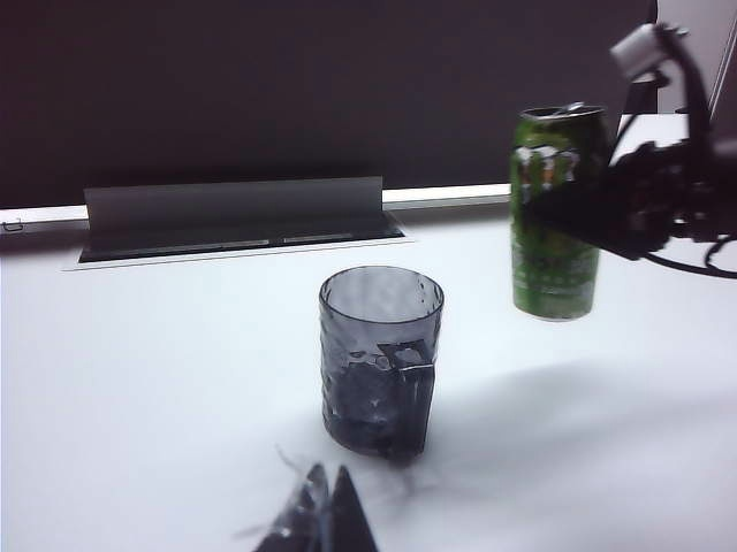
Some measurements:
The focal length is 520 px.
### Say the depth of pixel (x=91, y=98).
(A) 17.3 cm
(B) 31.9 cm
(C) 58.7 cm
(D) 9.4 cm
(C) 58.7 cm

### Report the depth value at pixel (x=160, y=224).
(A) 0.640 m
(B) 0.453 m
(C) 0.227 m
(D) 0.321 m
(A) 0.640 m

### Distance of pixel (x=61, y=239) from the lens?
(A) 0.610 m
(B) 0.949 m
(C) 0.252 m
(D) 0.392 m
(A) 0.610 m

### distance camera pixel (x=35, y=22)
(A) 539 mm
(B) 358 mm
(A) 539 mm

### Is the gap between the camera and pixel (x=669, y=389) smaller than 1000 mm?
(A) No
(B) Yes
(B) Yes

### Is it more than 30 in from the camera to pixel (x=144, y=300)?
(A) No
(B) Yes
(A) No

